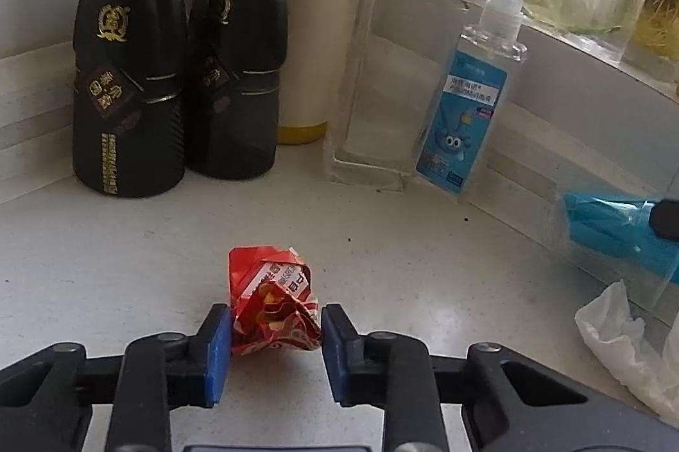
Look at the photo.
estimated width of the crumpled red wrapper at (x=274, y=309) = 0.025m.
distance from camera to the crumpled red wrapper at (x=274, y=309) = 0.131m.
